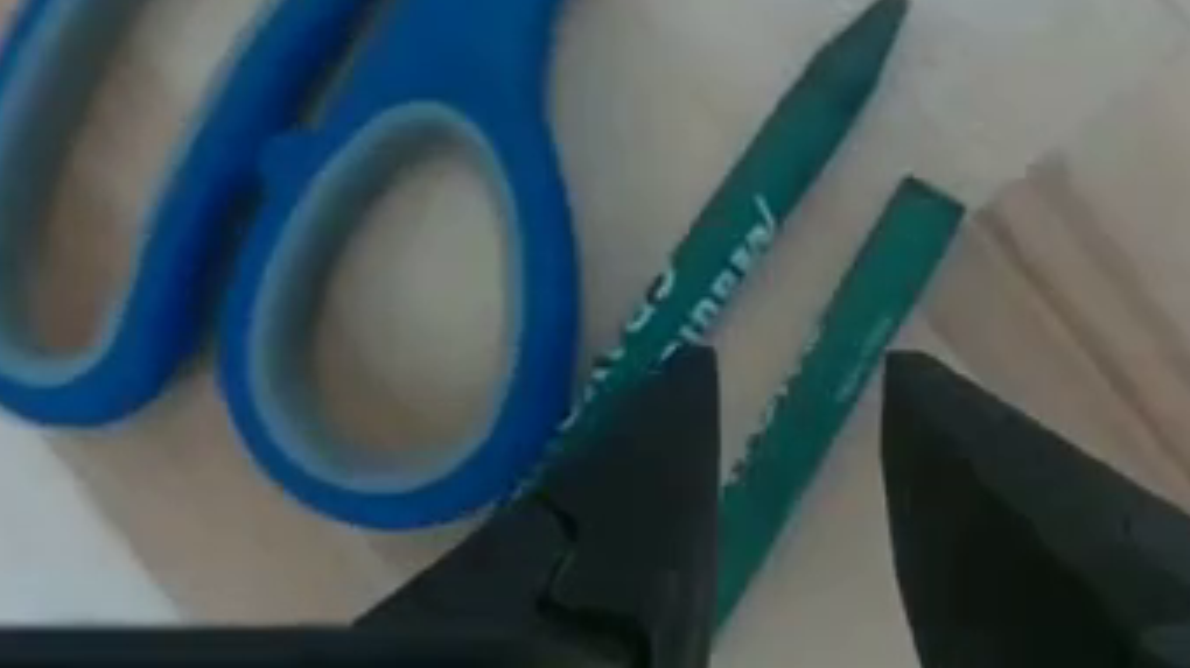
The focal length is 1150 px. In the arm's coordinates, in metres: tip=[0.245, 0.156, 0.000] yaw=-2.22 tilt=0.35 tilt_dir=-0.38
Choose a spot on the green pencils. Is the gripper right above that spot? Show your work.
Green pencils: pixel (845, 340)
Going straight down, the gripper lands at: (806, 369)
Offset right in the image ≈ 0.004 m
Offset up in the image ≈ 0.003 m
Image right, in the arm's axes = (cos(yaw), sin(yaw)) = (cos(-2.22), sin(-2.22)) = (-0.605, -0.797)
Image up, in the arm's axes = (-sin(yaw), cos(yaw)) = (0.797, -0.605)
Move = offset right × image right + offset up × image up = 0.004 × (-0.605, -0.797) + 0.003 × (0.797, -0.605) = (0.000, -0.005) m
Target = tip + move = (0.245, 0.156) + (0.000, -0.005) = (0.245, 0.151) m
Length of the move = √(0.000² + (-0.005)²) = 0.005 m
Lined up (within 0.02 m)? 0.005 < 0.02, so yes
